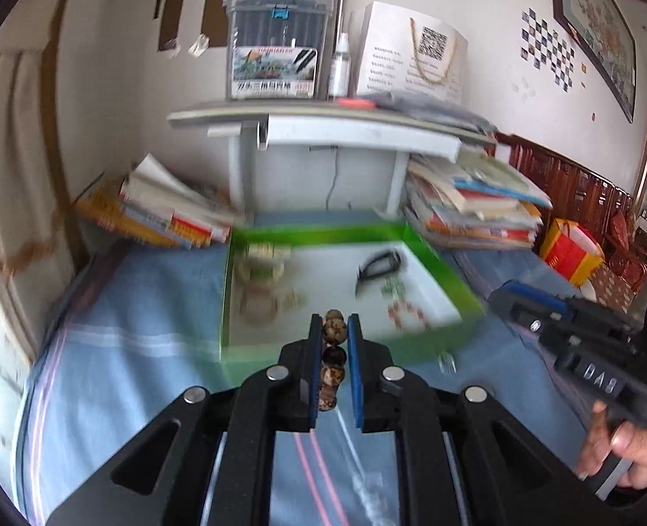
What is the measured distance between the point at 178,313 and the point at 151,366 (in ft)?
0.28

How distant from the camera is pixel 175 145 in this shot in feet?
1.48

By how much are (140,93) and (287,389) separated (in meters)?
0.58

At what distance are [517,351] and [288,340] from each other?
0.32m

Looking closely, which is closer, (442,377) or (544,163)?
(442,377)

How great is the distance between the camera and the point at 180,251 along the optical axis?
41.3cm

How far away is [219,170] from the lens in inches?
19.89

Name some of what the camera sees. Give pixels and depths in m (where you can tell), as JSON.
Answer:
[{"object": "spray bottle", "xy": [340, 65], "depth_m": 0.339}, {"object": "white paper bag", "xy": [414, 52], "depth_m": 0.343}, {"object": "clear marker box", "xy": [276, 46]}, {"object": "black hair clip", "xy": [379, 267], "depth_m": 0.405}, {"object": "green-walled tray", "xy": [447, 273], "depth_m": 0.323}, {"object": "brown bead bracelet", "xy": [334, 326]}]

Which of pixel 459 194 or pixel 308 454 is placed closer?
pixel 308 454

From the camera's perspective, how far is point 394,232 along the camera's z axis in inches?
16.25

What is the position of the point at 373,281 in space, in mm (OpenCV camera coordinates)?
(74, 28, 393)

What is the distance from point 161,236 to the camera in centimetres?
40.1

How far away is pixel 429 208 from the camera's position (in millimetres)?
490

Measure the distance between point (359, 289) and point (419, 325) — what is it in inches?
3.91

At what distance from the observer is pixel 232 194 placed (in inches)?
19.15

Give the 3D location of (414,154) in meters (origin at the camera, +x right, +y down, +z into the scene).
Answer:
(0.187, -0.224, 0.504)

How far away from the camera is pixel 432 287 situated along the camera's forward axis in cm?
35.6

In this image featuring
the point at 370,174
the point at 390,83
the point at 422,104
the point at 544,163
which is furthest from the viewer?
the point at 544,163
